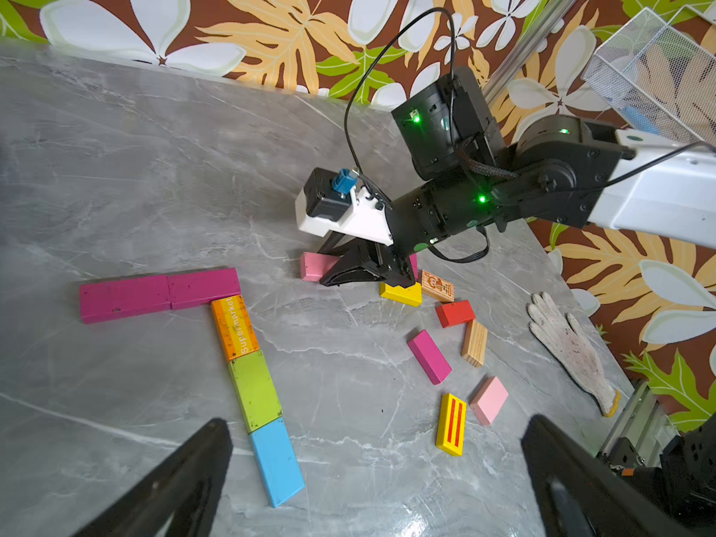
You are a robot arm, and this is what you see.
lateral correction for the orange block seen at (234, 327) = Left 136 millimeters.
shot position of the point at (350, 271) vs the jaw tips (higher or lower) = Higher.
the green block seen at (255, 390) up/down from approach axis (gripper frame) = Down 131 millimeters.
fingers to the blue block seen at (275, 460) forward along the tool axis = 97 millimeters.
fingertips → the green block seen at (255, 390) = 217 millimeters.
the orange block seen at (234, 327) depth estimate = 290 millimeters.
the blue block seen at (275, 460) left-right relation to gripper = Left.
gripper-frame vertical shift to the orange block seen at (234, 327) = Down 93 millimeters.
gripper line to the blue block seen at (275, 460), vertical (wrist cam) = Down 168 millimeters.
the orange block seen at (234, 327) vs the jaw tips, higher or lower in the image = Higher.
